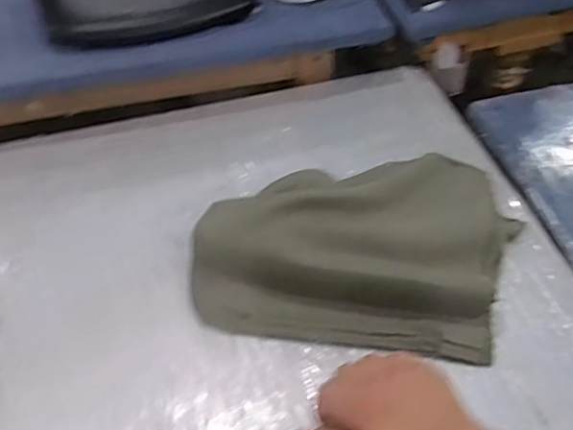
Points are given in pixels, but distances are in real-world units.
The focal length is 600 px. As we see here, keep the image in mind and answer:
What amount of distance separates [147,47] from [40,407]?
78.9 centimetres

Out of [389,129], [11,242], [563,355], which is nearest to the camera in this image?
[563,355]

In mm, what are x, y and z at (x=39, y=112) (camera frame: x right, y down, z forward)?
(-532, -222, 1318)

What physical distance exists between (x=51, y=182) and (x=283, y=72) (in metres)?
0.549

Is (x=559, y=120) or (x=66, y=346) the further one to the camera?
(x=559, y=120)

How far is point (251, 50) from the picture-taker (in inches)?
52.85

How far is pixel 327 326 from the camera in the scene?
36.66 inches

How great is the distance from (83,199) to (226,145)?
11.16 inches

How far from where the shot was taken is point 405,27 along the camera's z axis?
1.311 m

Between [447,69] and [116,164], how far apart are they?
800 millimetres

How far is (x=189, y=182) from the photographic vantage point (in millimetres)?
1134

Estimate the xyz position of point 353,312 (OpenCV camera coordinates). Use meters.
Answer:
(0.105, 0.151, 0.933)

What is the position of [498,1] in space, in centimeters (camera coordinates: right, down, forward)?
(48.4, -48.7, 134.0)

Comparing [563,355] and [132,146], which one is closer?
[563,355]

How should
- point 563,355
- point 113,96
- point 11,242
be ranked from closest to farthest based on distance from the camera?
point 563,355
point 11,242
point 113,96

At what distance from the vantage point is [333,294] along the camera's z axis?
3.093 ft

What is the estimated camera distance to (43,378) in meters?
0.906

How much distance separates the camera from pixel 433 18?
1.295m

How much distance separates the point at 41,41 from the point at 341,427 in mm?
1116

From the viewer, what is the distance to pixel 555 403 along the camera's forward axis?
82.2 centimetres

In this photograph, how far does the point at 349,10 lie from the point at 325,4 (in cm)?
5.3

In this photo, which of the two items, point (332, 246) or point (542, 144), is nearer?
point (332, 246)

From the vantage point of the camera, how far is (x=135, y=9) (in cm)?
130.4
